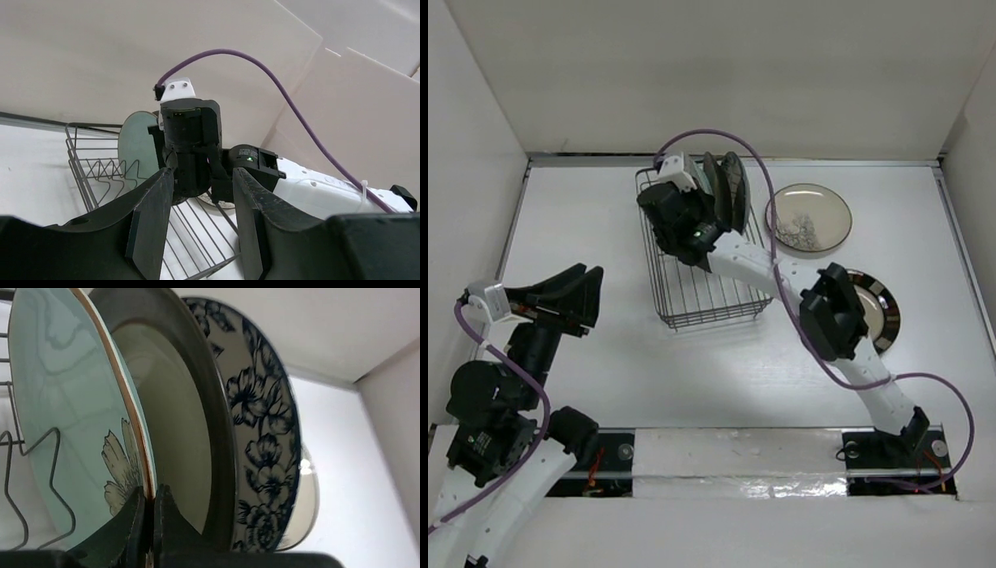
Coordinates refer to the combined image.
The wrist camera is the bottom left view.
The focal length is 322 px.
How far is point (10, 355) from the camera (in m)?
0.229
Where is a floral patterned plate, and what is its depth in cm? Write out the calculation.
Location: (259, 416)
Edge pixels: (230, 307), (277, 544)
Size in the image = sqrt((277 - 230)**2 + (544 - 307)**2) = 242 px
Physical size ~ 14.5 cm
Distance = focal length * physical size / size in the image = 322 * 14.5 / 242 = 19.3 cm
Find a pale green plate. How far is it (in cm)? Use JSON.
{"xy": [57, 393], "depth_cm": 20.5}
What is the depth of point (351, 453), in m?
0.591
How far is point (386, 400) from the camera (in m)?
0.667
